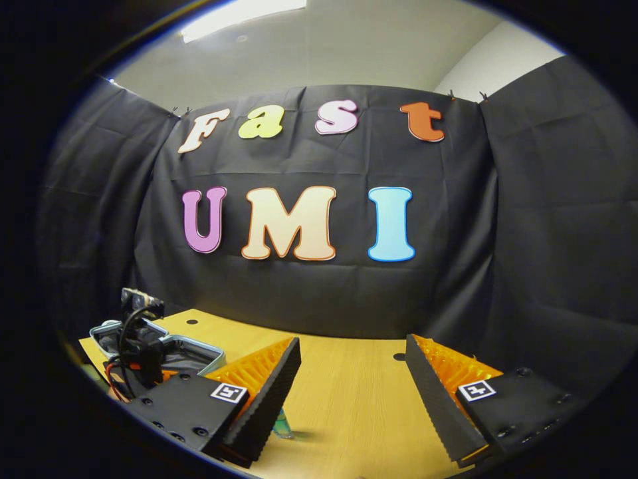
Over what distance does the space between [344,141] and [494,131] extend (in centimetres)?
75.4

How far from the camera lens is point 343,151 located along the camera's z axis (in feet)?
2.579

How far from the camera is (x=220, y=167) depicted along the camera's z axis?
0.868 meters

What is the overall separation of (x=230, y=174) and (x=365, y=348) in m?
0.957

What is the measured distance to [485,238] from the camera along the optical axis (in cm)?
65.8

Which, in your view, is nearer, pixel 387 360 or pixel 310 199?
pixel 387 360

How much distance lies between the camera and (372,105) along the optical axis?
2.575ft

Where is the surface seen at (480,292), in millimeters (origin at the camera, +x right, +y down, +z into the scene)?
(639, 243, 647)

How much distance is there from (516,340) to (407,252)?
60.8 cm

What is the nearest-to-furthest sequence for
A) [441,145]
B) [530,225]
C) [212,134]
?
[530,225]
[441,145]
[212,134]

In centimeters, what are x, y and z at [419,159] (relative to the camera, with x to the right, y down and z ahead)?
(38.9, -37.1, 73.4)

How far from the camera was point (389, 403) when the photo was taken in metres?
0.337

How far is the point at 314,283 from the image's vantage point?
759 millimetres

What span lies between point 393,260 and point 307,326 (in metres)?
0.439

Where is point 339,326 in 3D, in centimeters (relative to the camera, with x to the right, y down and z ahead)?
(6.9, 37.4, 74.0)

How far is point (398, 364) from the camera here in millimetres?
515

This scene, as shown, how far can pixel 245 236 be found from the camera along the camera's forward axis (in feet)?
2.669

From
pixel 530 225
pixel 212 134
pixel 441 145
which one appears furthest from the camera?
pixel 212 134

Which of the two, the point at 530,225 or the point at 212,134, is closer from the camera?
the point at 530,225

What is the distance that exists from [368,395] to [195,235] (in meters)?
0.931

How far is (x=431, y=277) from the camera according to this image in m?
0.686

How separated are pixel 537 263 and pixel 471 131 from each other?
75.8 centimetres

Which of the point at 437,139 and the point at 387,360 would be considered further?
the point at 437,139
